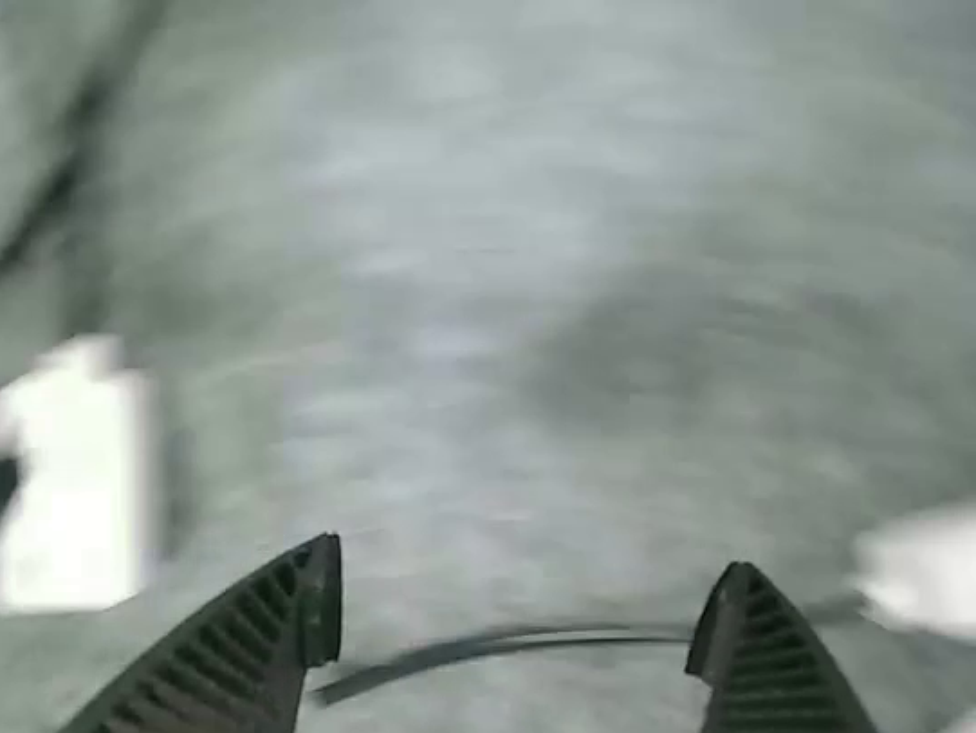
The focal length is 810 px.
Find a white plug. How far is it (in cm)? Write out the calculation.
Position in the image: (76, 542)
Edges: (66, 344), (76, 611)
Size in pixels = √((76 - 66)² + (611 - 344)²) = 267 px
Physical size ≈ 6.6 cm
Distance = focal length × physical size / size in pixels = 810 × 6.6 / 267 = 20.0 cm
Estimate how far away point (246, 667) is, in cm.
10.3
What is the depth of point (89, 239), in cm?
19.1
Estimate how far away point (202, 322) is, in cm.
19.3
